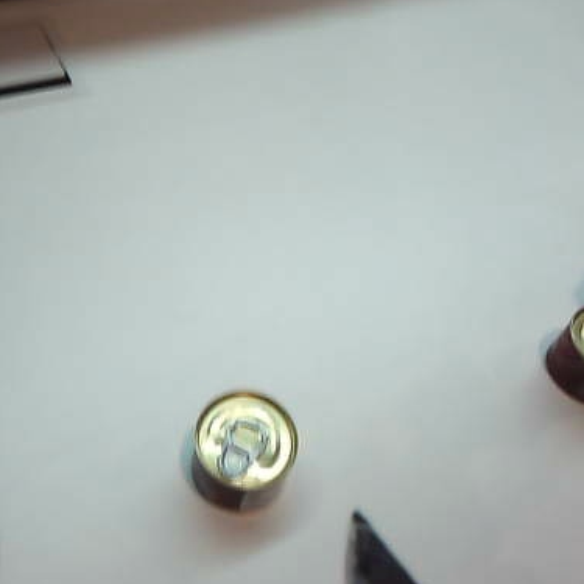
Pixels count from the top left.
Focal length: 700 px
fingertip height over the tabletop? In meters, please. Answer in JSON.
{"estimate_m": 0.275}
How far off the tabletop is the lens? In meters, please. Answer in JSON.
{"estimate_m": 0.373}
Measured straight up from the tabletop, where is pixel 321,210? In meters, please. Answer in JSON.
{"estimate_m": 0.000}
